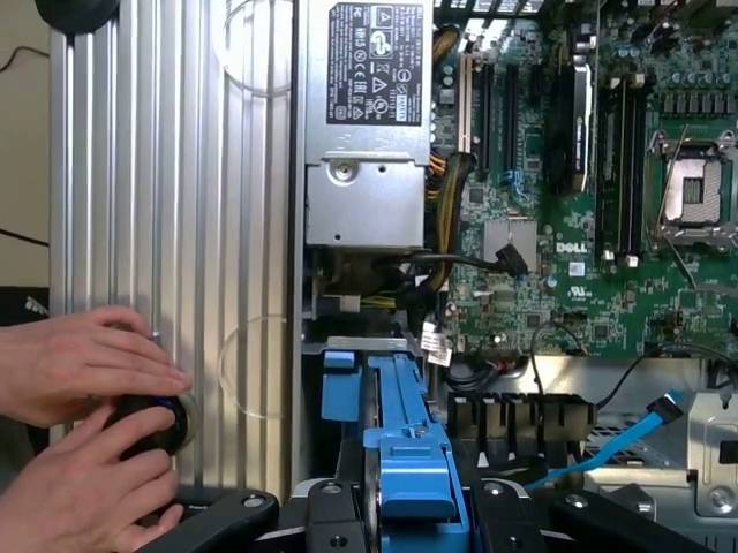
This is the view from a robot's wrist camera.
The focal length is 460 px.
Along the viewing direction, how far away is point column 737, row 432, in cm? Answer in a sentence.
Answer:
Point column 737, row 432 sits 30.5 centimetres from the camera.
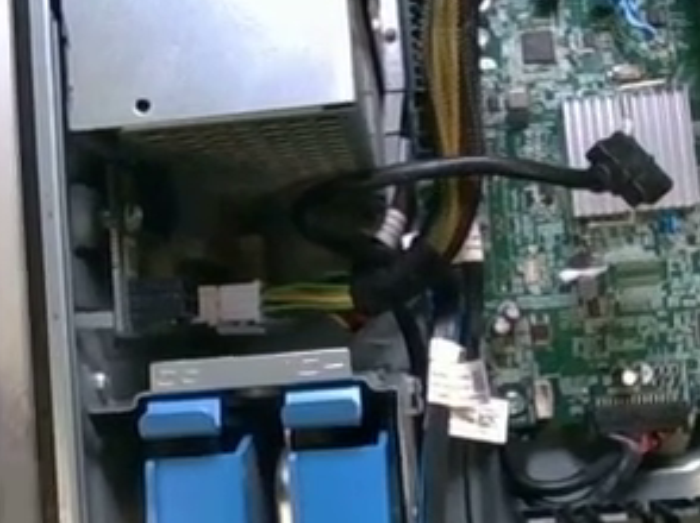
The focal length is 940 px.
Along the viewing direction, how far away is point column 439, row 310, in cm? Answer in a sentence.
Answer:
Point column 439, row 310 sits 29.4 centimetres from the camera.
